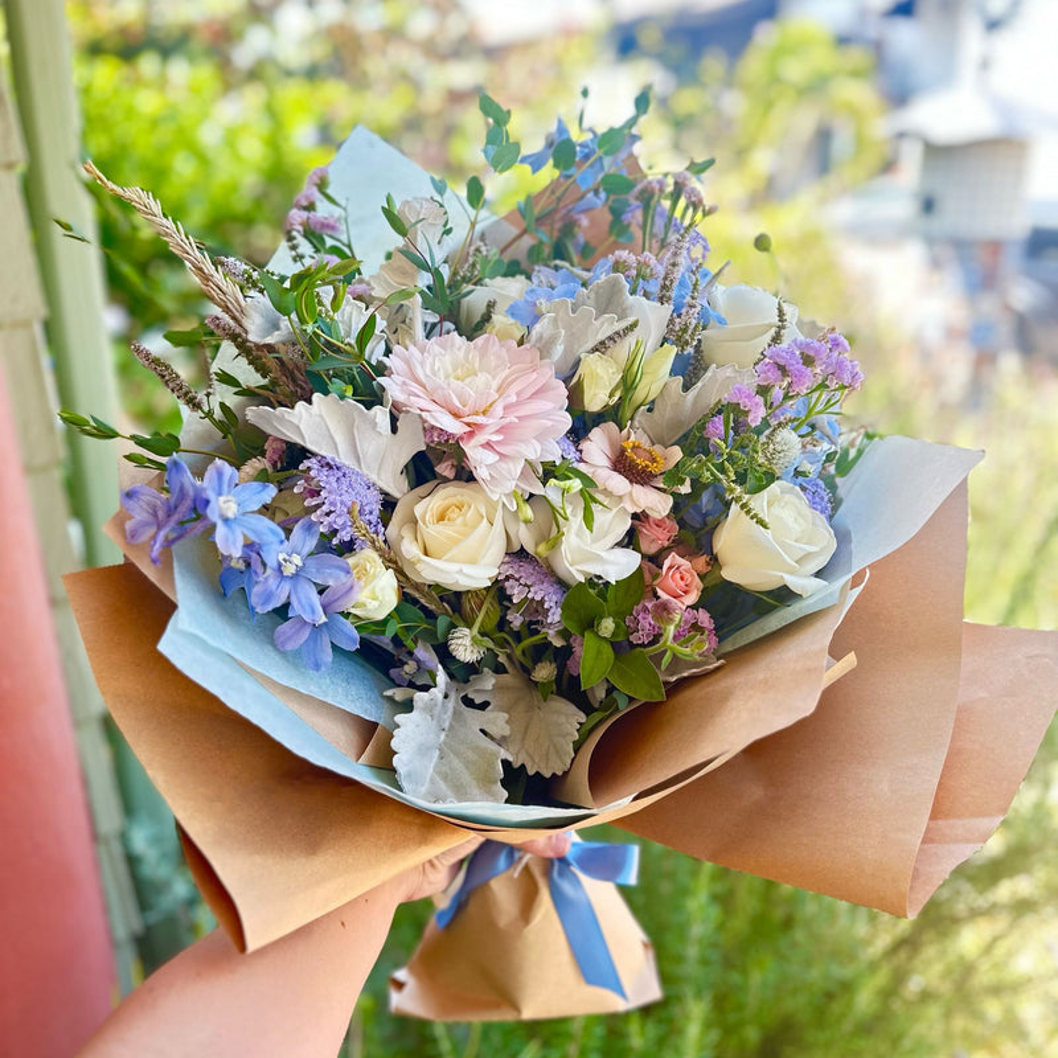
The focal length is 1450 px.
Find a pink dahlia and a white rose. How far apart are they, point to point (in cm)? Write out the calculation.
Pink dahlia: pixel (484, 404), depth ≈ 72.4 cm
White rose: pixel (775, 542), depth ≈ 74.5 cm
Gap in the image plane ≈ 16.4 cm
Depth gap = 74.5 - 72.4 = 2.1 cm
Distance = √(gap in the image plane² + depth gap²) = √(16.4² + 2.1²) = 16.5 cm
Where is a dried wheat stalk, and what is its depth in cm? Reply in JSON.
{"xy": [181, 249], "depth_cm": 69.4}
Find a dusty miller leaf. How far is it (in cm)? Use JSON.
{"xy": [448, 747], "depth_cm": 75.3}
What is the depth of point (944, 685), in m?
0.80
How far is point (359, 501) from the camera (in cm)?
72.5
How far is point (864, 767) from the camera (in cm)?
79.0
